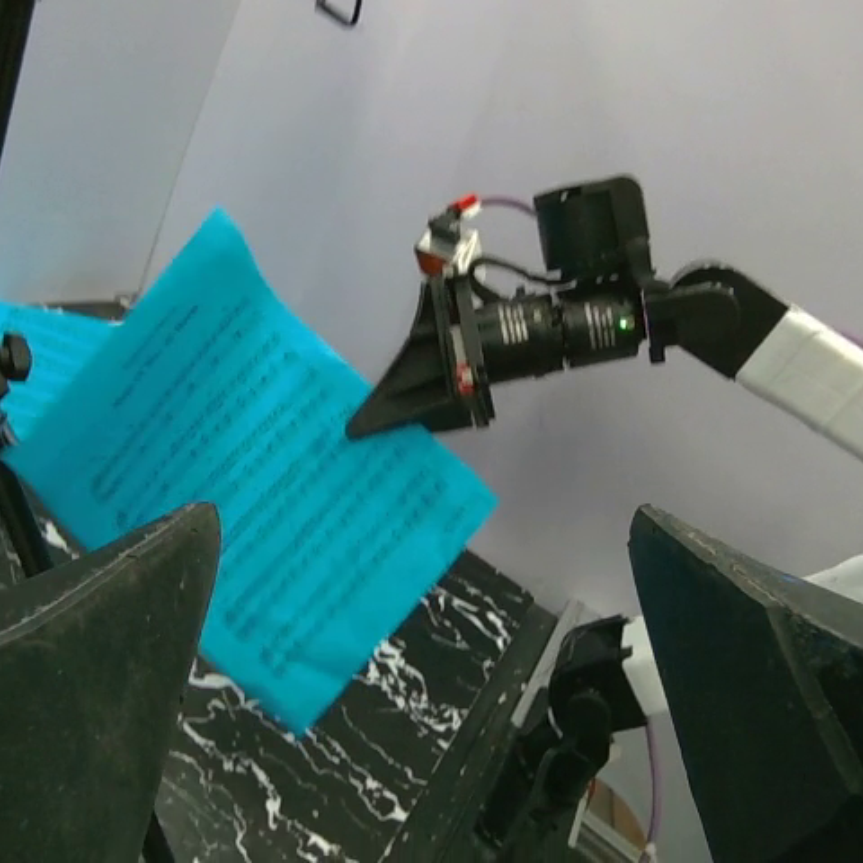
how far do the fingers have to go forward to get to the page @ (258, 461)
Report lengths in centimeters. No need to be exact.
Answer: 20 centimeters forward.
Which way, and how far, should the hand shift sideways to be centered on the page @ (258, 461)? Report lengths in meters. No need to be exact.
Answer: 0.11 meters left.
